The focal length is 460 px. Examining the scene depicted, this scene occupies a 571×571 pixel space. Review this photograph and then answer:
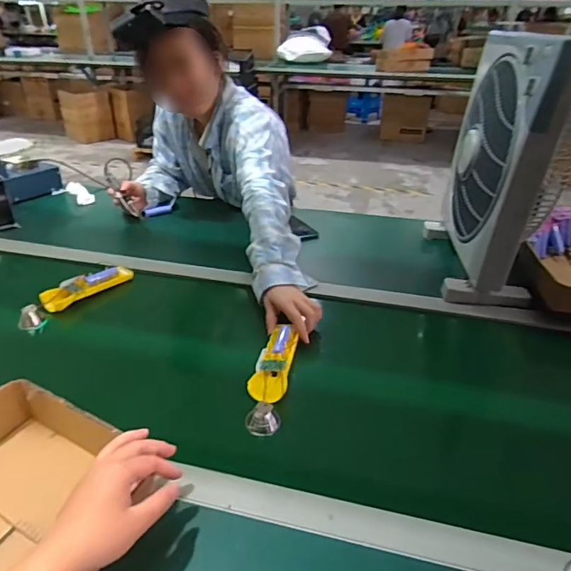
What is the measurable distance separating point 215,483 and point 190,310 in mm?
776

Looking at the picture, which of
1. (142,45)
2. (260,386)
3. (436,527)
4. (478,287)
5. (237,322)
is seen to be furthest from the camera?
(237,322)

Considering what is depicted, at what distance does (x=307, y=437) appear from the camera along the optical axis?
3.703ft

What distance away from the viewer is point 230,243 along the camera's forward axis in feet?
3.865

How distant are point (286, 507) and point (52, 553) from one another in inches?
9.05

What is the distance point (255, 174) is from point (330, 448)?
0.651 meters

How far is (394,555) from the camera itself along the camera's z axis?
17.17 inches

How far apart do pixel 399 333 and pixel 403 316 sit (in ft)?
0.189

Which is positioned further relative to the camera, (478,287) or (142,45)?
(142,45)

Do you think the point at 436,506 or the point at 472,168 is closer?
the point at 472,168

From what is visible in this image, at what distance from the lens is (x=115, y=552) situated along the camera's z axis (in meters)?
0.369

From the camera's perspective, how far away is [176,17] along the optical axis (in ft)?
2.851

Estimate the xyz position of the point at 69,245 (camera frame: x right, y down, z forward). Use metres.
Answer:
(-0.585, -0.109, 1.228)

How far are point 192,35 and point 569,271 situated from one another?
883mm

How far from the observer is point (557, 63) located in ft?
1.993

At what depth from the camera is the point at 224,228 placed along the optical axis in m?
1.174

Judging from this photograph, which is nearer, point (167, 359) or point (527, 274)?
point (527, 274)

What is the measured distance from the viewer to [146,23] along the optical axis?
2.756 ft

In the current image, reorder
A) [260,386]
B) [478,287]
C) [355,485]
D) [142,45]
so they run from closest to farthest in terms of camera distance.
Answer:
[260,386] → [478,287] → [142,45] → [355,485]

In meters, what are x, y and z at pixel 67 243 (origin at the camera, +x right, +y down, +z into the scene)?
(-0.592, -0.113, 1.227)

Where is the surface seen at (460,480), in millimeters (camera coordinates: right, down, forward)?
(318, 355, 835)

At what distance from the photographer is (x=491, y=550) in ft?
1.433

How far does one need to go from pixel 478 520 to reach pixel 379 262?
63.2cm
